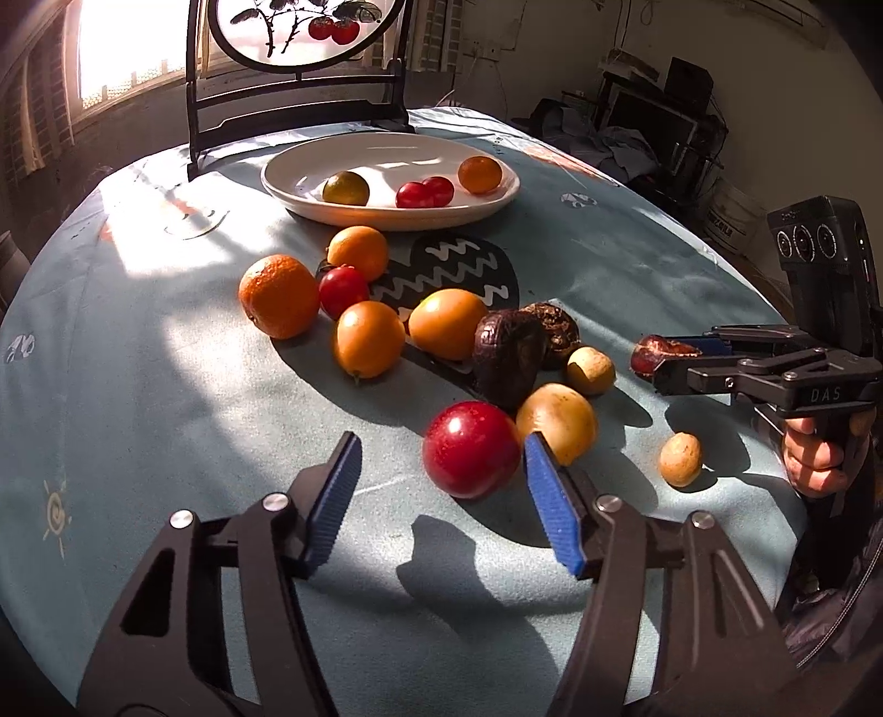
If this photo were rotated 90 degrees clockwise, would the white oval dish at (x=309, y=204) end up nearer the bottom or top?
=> top
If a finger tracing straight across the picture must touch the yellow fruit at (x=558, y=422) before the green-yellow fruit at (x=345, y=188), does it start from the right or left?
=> right
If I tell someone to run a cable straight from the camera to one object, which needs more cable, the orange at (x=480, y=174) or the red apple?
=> the orange
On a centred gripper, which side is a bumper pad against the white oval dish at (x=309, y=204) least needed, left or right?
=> right
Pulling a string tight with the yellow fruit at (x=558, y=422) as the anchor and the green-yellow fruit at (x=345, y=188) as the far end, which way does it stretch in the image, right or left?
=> left
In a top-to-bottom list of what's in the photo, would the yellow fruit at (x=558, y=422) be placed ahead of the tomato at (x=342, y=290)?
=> no
